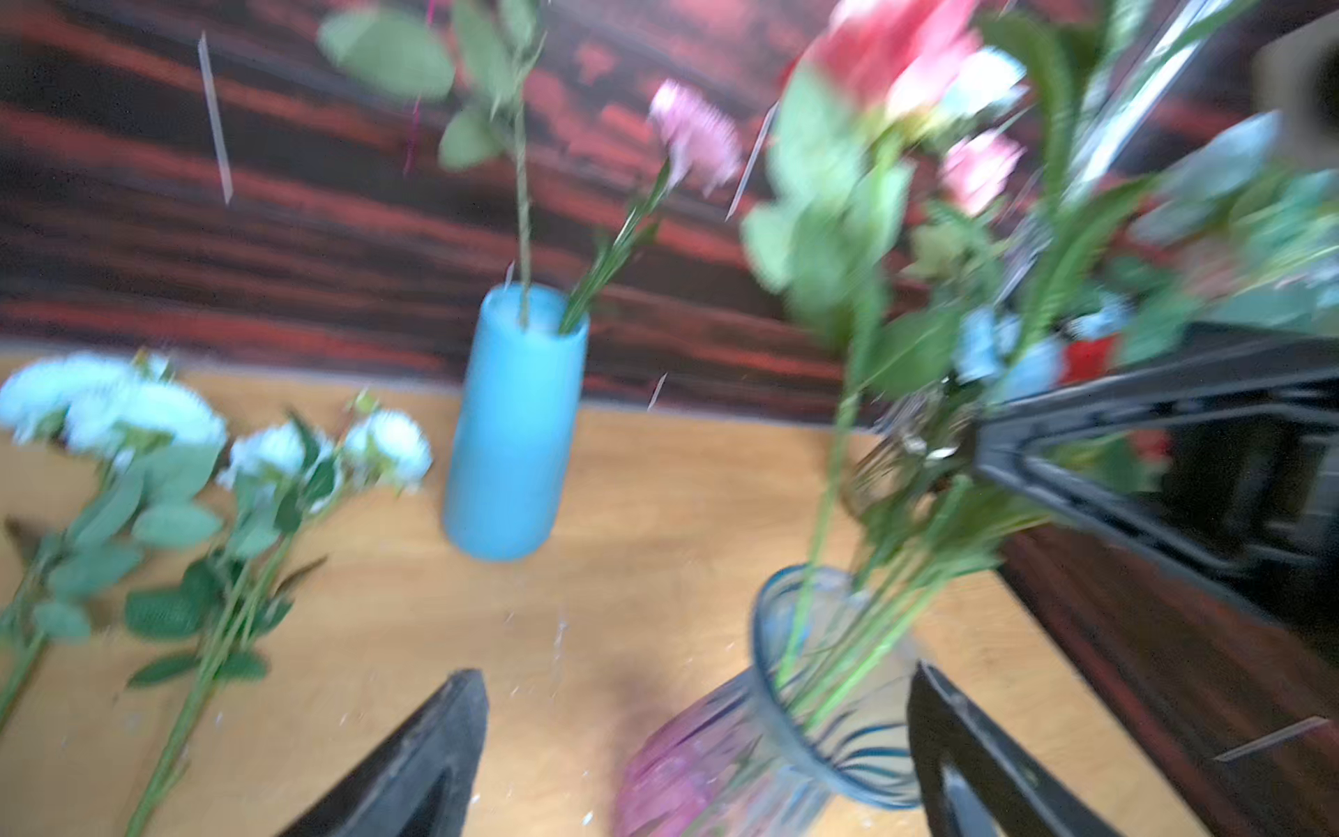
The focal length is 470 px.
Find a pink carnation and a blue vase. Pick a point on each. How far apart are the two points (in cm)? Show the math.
Pink carnation: at (699, 134), depth ≈ 30.1 cm
Blue vase: at (523, 376), depth ≈ 32.1 cm
Difference across the image ≈ 18.7 cm
Depth difference = 32.1 - 30.1 = 2.0 cm
Distance = sqrt(difference across the image^2 + depth difference^2) = sqrt(18.7^2 + 2.0^2) = 18.8 cm
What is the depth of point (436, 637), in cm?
35.6
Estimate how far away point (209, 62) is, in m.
0.336
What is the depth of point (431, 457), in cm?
47.3
